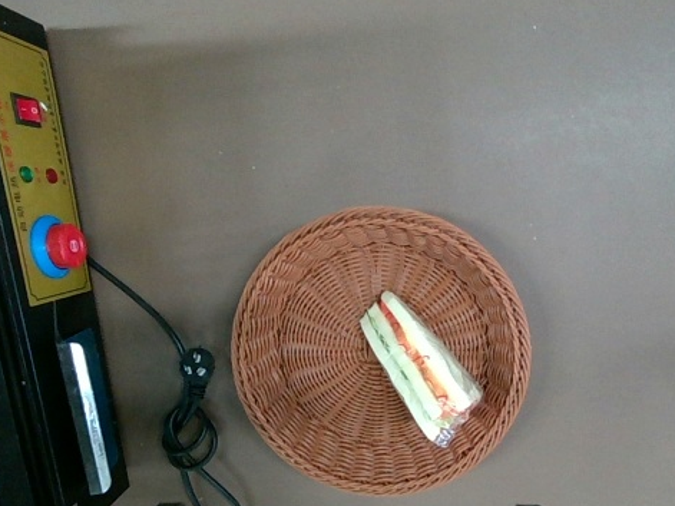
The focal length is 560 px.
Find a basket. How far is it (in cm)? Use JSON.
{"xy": [291, 356], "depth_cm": 58.9}
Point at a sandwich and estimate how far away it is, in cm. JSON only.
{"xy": [420, 367], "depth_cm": 50.2}
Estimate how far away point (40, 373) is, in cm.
49.9
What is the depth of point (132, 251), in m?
0.583
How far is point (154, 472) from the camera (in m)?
0.643
